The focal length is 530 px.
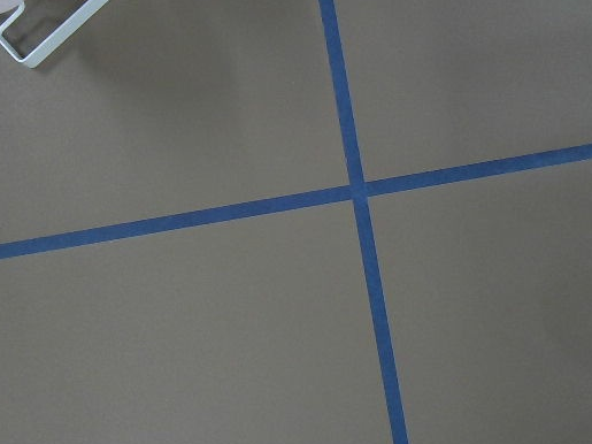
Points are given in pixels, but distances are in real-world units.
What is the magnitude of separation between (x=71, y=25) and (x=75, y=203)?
120 millimetres

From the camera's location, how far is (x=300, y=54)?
35.9cm

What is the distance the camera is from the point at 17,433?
0.369m

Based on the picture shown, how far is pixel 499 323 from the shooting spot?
35.4 cm

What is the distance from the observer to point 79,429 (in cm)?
36.7

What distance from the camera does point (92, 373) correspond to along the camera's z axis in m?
0.366

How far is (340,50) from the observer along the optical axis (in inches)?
14.08

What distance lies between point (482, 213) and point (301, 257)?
0.406 ft

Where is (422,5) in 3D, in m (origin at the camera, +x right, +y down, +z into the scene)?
(0.084, -0.145, 0.355)

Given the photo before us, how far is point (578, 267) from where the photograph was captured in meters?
0.352

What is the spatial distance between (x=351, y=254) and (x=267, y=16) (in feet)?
0.556

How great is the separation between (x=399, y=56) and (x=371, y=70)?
0.020m

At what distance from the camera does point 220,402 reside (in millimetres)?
363

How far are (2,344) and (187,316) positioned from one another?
12.9 centimetres

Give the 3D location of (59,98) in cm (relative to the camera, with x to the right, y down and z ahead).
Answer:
(-16.1, -8.4, 36.6)

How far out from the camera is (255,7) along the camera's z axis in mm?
360

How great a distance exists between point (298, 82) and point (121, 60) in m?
0.121

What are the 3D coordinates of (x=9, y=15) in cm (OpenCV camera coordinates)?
(-19.5, -14.1, 36.7)
